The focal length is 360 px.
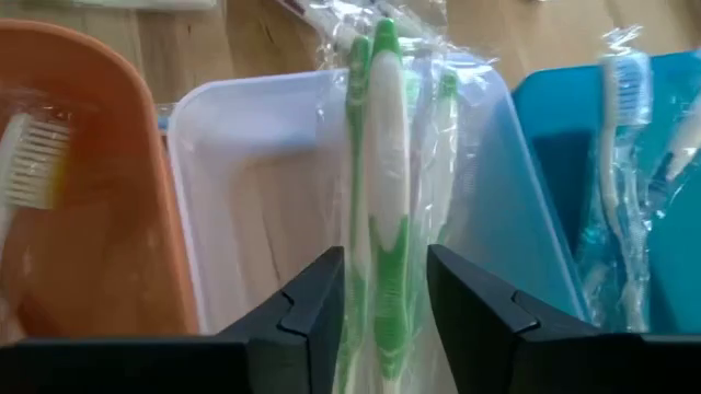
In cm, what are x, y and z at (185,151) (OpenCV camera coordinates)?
(-5.5, -1.4, 11.3)

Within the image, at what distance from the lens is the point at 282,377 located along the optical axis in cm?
4.4

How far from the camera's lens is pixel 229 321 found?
0.528 ft

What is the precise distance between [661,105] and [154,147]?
21.7cm

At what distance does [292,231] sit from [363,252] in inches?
2.62

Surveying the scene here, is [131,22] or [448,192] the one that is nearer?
[448,192]

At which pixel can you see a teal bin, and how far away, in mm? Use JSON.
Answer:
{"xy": [677, 263], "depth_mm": 202}

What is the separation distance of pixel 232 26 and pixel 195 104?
0.102 metres

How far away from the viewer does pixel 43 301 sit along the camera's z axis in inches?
5.68

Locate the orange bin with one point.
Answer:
(76, 164)

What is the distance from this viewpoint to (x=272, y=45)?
19.7 cm

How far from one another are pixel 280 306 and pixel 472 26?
8.84 inches

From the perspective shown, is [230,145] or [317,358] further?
[230,145]

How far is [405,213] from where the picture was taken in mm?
114

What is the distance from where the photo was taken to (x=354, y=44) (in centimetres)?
11.1

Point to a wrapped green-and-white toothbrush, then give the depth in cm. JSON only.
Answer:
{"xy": [381, 164], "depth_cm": 11.2}

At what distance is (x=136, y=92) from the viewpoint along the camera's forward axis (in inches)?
3.94

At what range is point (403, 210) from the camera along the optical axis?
114 mm

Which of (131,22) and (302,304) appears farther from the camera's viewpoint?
(131,22)

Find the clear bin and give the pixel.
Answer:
(252, 187)

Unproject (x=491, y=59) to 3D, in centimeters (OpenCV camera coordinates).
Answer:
(8.5, -8.7, 22.4)
